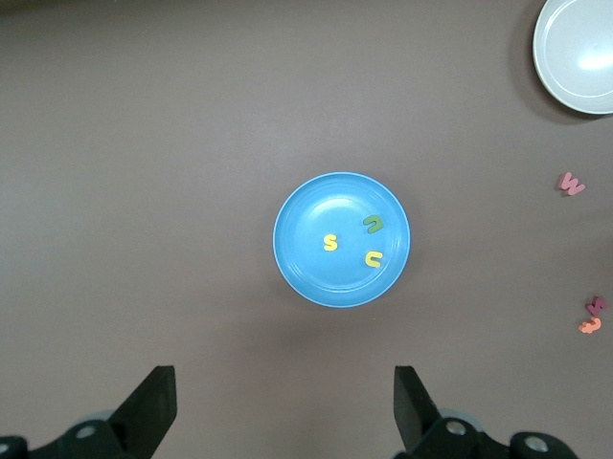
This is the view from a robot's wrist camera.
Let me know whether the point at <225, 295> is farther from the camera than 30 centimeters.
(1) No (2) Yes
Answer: (2)
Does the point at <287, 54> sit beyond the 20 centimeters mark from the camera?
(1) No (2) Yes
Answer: (2)
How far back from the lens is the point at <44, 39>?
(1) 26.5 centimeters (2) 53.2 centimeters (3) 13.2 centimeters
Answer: (2)
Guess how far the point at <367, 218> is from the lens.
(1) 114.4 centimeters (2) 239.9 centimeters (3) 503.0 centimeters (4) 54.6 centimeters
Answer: (4)
